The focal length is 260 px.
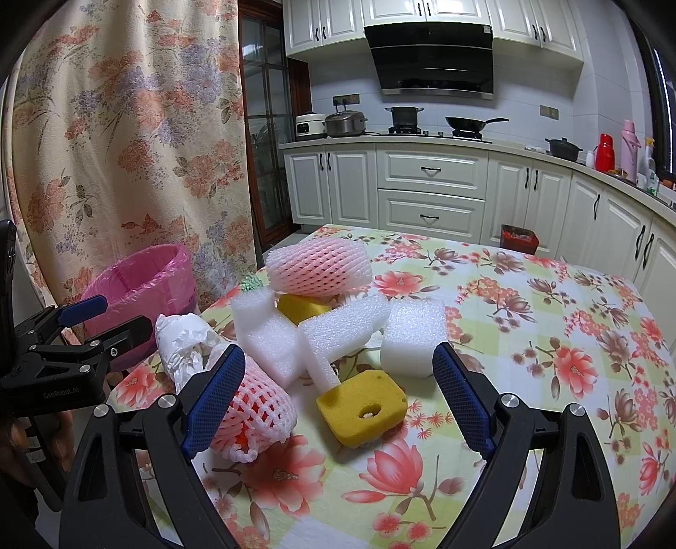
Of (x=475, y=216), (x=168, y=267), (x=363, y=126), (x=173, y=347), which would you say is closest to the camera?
(x=173, y=347)

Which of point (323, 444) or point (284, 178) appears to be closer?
point (323, 444)

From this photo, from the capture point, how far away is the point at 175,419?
63 mm

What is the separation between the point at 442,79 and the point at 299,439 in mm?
2169

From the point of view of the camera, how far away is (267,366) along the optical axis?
239 millimetres

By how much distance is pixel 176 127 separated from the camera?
17.49 inches

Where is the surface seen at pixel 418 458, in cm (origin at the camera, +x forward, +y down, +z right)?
(17.0, 14.7, 6.4)

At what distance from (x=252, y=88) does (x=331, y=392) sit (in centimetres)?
225.2

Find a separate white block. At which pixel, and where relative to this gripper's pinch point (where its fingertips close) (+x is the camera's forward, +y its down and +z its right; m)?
(412, 338), offset (0.097, 0.017, 0.065)

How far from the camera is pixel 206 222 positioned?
603 mm

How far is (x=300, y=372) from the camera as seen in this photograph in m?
0.244

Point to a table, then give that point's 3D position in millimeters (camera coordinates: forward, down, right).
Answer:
[528,338], at (259, 75, 238)

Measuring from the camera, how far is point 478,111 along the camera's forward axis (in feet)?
4.871

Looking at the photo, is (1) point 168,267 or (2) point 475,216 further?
(2) point 475,216

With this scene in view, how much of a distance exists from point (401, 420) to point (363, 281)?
0.545 ft

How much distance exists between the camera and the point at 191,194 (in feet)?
1.781

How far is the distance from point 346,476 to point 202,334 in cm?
20.4

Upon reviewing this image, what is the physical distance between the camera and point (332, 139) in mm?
1641

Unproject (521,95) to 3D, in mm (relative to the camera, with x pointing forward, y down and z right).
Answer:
(1236, -1402, 1391)
